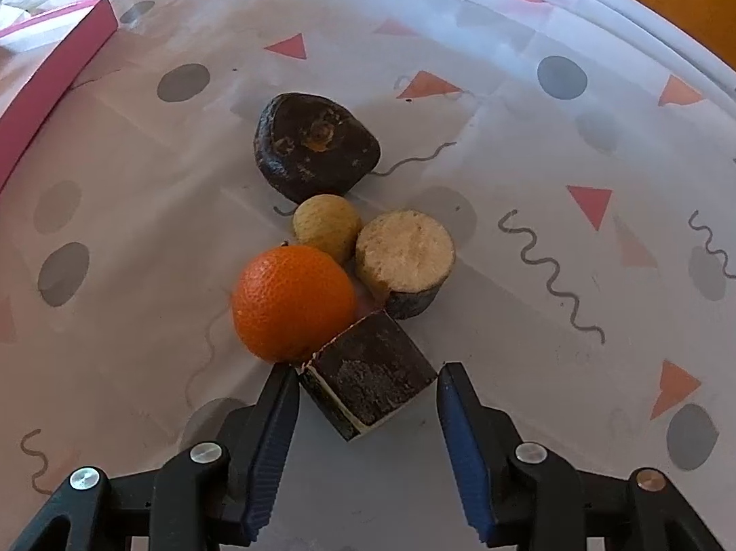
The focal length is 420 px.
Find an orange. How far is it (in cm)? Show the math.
Location: (294, 298)
Opposite edges: (240, 339), (338, 264)
Span in pixels = sqrt((338 - 240)^2 + (339 - 264)^2) = 123 px
Physical span ≈ 3.8 cm
Distance from the camera = focal length * physical span / span in pixels = 420 * 3.8 / 123 = 13.0 cm
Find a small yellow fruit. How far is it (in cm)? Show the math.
Location: (328, 225)
Opposite edges: (297, 208), (356, 238)
Span in pixels = sqrt((356 - 297)^2 + (238 - 208)^2) = 66 px
Physical span ≈ 2.4 cm
Distance from the camera = focal length * physical span / span in pixels = 420 * 2.4 / 66 = 15.3 cm
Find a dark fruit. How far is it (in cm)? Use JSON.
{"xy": [313, 148], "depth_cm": 15.9}
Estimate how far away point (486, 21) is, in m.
0.22
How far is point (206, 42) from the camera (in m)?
0.22
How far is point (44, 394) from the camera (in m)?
0.13
